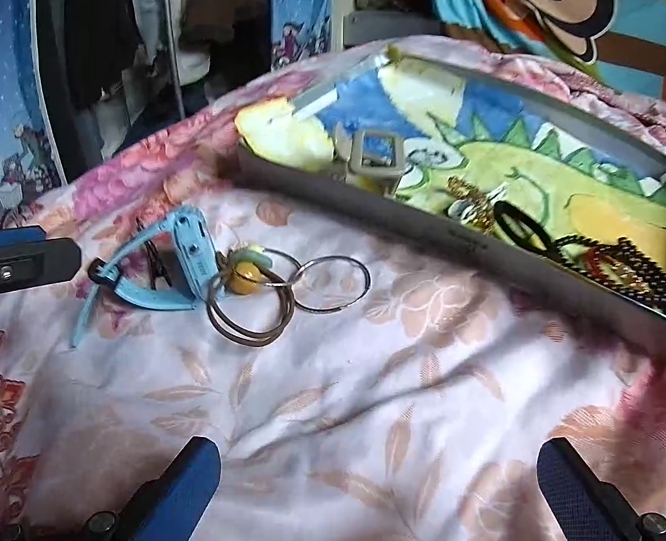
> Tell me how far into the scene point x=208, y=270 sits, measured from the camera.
I'd say 0.192 meters.
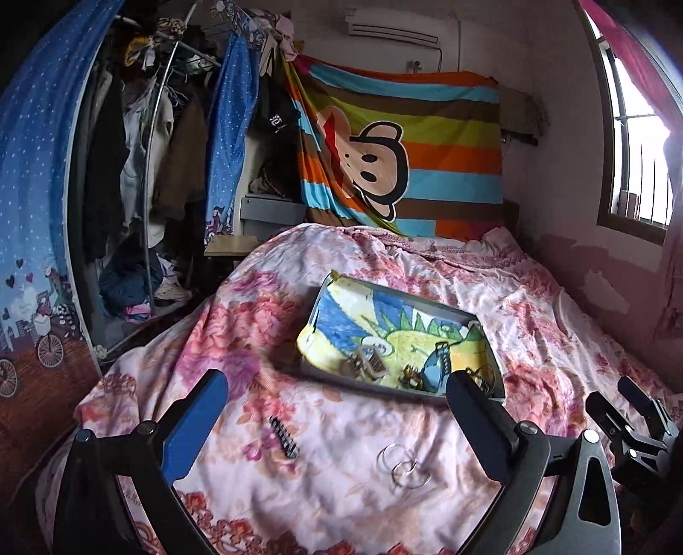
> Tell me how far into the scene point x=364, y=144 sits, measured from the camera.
I'd say 1.459 meters.
